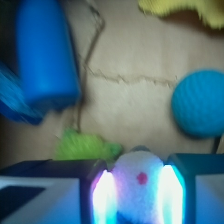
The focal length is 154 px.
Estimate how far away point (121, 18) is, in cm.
11.8
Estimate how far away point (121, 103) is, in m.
0.117
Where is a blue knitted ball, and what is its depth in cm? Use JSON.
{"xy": [207, 103], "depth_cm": 7.8}
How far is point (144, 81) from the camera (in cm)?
11.6
